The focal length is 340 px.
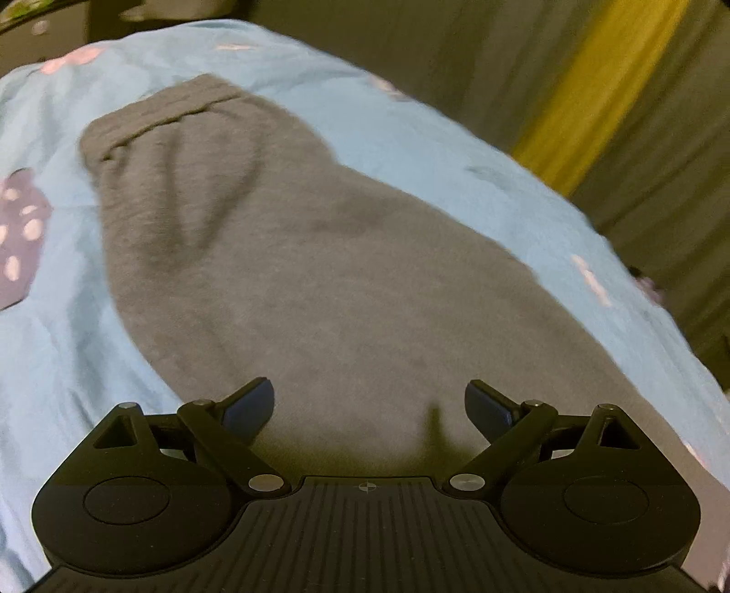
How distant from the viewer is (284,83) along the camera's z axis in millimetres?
353

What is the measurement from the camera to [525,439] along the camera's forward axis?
0.074m

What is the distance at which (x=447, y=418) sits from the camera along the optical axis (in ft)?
0.630

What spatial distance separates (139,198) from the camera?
14.3 centimetres

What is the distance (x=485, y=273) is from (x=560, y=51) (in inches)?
40.57

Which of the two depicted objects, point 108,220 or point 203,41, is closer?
point 108,220

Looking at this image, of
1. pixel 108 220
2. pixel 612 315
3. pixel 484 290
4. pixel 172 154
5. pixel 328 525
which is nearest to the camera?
pixel 328 525

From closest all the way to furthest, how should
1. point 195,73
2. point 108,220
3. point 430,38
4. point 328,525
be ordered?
point 328,525
point 108,220
point 195,73
point 430,38

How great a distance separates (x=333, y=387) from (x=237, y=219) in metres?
0.119

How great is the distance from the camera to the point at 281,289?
191mm

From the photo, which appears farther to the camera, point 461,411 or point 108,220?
point 461,411

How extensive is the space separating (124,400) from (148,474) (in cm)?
11.3

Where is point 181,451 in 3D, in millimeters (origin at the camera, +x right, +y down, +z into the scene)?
(-54, 44, 79)

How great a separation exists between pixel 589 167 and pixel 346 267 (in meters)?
1.138

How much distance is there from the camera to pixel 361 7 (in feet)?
2.963

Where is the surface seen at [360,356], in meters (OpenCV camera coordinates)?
(-0.005, 0.034, 0.191)

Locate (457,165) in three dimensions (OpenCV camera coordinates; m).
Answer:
(0.115, -0.170, 0.404)

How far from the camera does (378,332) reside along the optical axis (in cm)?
20.4

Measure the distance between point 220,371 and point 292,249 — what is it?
9.5cm

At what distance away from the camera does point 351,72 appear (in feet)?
1.451

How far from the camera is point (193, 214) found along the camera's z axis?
0.557 feet

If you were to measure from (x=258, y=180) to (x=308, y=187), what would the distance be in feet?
0.122

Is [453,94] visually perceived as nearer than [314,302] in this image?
No
